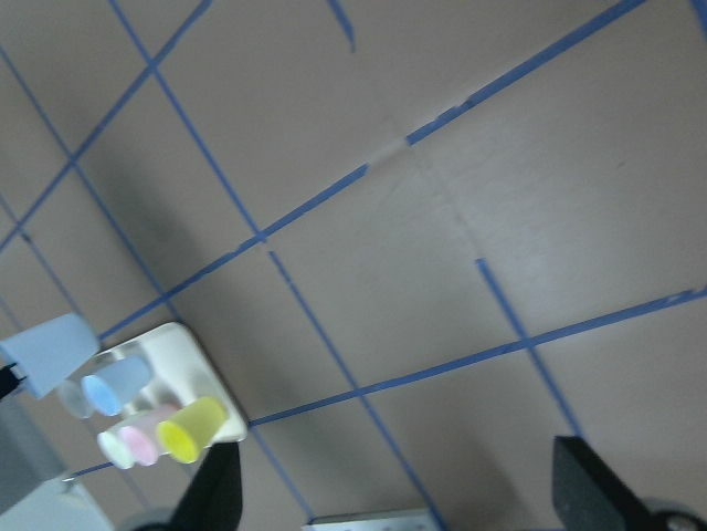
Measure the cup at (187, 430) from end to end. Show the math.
Actual span ≈ 10.6 cm
Endpoints: (168, 450), (218, 400)
Apparent span = √((218 - 168)² + (450 - 400)²) = 71 px
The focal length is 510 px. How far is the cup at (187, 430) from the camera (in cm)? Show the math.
Depth = focal length × actual span / apparent span = 510 × 10.6 / 71 = 76.1 cm
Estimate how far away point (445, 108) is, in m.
0.480
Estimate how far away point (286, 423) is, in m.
0.772
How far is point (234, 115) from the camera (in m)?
0.593
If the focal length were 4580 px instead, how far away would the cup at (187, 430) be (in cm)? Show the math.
Depth = focal length × actual span / apparent span = 4580 × 10.6 / 71 = 683.8 cm
